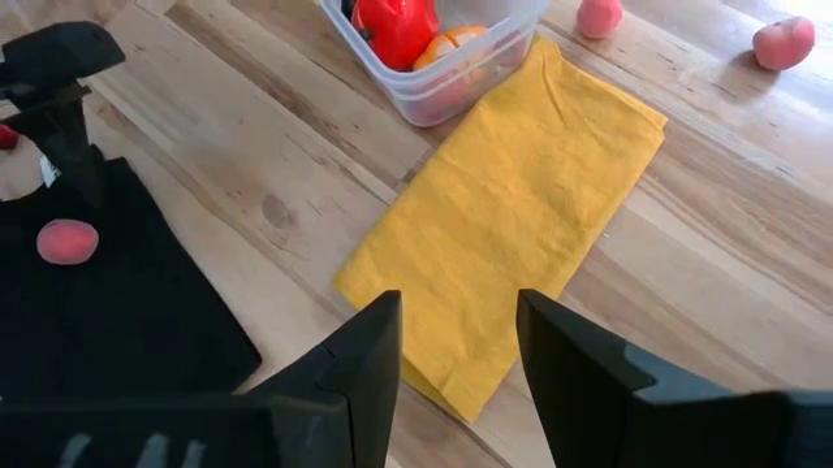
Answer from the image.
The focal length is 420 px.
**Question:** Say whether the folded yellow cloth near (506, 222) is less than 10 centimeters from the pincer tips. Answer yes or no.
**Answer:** No.

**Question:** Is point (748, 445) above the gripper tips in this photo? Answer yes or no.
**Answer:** No.

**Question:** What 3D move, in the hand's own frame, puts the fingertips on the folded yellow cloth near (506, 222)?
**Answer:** 4.3 centimeters to the right / 3.5 centimeters down / 16.8 centimeters forward.

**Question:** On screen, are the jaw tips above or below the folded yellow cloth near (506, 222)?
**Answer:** Below.

